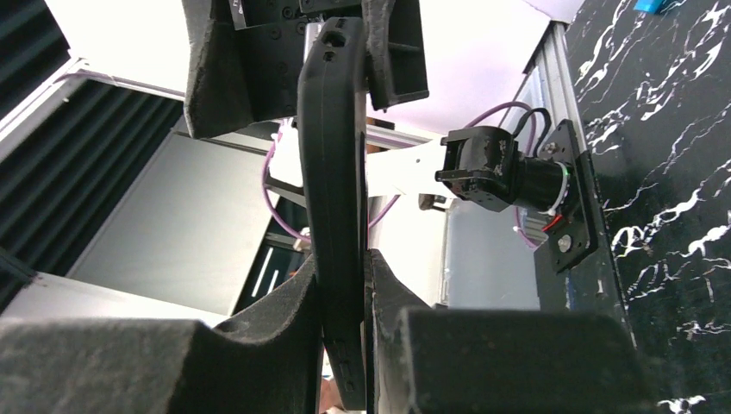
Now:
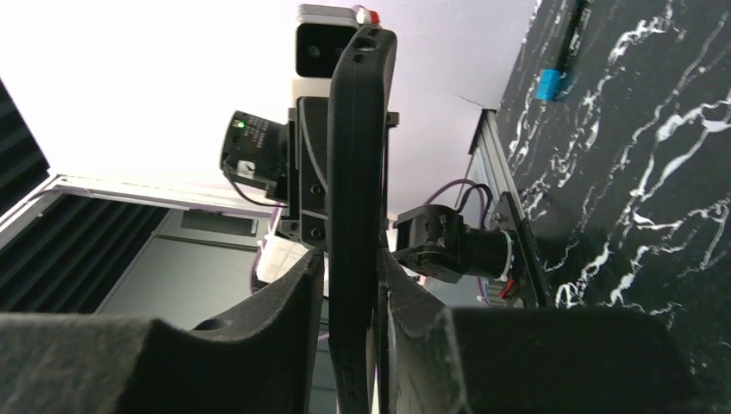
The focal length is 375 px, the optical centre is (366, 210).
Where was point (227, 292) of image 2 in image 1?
[245, 195]
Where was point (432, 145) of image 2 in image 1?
[484, 59]
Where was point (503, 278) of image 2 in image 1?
[551, 212]
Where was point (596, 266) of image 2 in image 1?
[676, 213]
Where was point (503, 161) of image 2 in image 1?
[568, 85]
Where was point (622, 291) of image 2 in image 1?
[707, 242]
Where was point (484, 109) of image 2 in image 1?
[553, 21]
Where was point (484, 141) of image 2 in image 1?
[545, 60]
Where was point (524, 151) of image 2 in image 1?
[600, 74]
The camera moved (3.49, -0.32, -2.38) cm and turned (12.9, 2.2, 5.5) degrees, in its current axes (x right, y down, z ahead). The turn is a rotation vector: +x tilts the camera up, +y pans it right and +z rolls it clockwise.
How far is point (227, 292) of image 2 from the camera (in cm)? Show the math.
Match in image 1: (245, 195)
Lens distortion: small
Corrected for the turn = (245, 195) rotated by (-12.9, -2.2, -5.5) degrees = (229, 293)
Shift in x = 229 - 227 = 2 px, too small to triangulate
Depth ≈ 302.3 cm
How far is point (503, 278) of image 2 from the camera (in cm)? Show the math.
Match in image 1: (551, 212)
Lens distortion: small
Corrected for the turn = (551, 212) rotated by (-12.9, -2.2, -5.5) degrees = (541, 280)
Shift in x = 541 - 503 = 38 px
Pixels from centre = 541 - 366 = 175 px
Depth = (focal length * move right - pixels from centre * move ahead) / shift = (375 * 3.49 - 175 * (-2.38)) / 38 = (1308.75 - (-416.5)) / 38 = 1725.25 / 38 = 45.4 cm
